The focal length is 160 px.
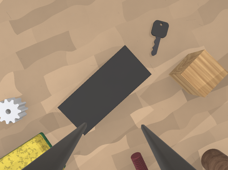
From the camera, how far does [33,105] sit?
9.05 inches

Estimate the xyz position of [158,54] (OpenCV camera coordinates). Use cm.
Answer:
(6.4, -4.4, 22.9)

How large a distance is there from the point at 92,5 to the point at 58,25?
0.184ft

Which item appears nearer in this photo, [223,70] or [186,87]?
[223,70]

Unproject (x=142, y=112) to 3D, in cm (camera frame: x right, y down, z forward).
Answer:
(4.1, 4.1, 23.3)

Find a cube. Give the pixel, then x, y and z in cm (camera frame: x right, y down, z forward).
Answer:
[198, 73], at (10.1, -1.4, 19.0)

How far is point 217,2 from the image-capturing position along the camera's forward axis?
0.226m

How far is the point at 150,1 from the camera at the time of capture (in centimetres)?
22.4

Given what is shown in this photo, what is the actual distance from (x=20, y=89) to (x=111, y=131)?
14.4 centimetres

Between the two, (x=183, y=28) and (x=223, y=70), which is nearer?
(x=223, y=70)

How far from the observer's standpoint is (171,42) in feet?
0.748

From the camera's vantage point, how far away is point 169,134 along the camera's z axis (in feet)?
0.774

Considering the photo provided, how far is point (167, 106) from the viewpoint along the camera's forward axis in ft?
0.766

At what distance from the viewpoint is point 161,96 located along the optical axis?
232 millimetres

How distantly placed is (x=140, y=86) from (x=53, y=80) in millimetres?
124

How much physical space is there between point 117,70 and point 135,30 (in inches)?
2.83

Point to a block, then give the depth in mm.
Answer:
[105, 89], 198 mm

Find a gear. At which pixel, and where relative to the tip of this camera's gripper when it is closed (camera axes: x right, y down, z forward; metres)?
(15, 108), offset (-0.131, -0.010, 0.048)

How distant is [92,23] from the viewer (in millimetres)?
224

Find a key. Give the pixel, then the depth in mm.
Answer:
(158, 33), 224 mm
